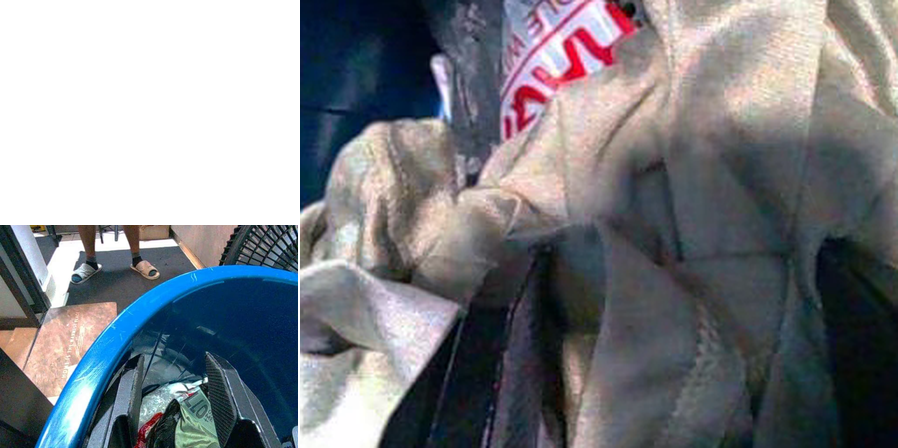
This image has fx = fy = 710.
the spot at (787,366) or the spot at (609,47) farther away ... spot at (609,47)
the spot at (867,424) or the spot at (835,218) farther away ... spot at (835,218)
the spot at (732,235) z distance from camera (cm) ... 11
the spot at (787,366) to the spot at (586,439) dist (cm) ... 3
